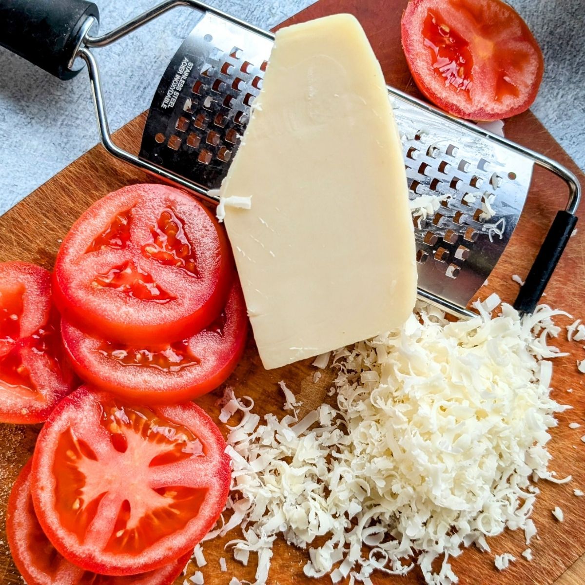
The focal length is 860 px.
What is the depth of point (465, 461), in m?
0.32
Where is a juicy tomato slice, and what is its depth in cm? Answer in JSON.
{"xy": [127, 480], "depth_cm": 31.3}
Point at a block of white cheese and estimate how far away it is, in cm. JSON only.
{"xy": [321, 198], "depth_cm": 30.4}
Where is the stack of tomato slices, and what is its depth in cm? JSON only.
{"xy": [149, 297], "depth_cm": 31.5}
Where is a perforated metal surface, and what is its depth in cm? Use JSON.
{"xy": [433, 150], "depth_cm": 33.0}
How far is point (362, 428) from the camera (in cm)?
33.0
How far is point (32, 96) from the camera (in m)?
0.36
